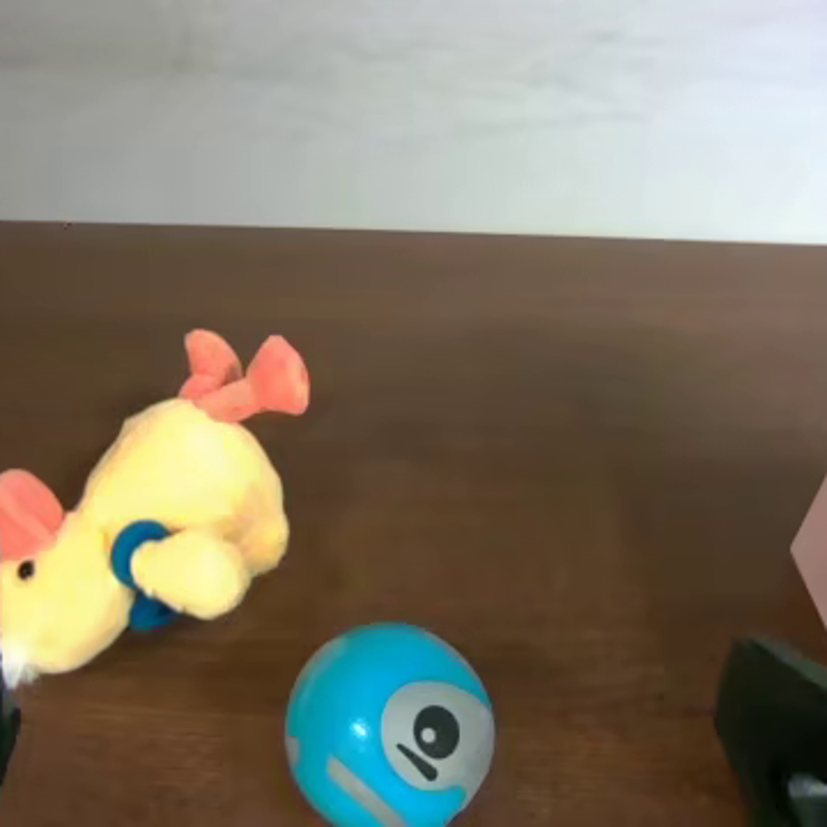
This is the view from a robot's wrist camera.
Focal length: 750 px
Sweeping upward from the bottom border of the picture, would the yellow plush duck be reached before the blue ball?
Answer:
no
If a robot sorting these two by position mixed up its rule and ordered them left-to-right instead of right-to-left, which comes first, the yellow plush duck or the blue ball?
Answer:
the yellow plush duck
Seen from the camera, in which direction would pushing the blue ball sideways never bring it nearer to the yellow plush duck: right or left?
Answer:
right
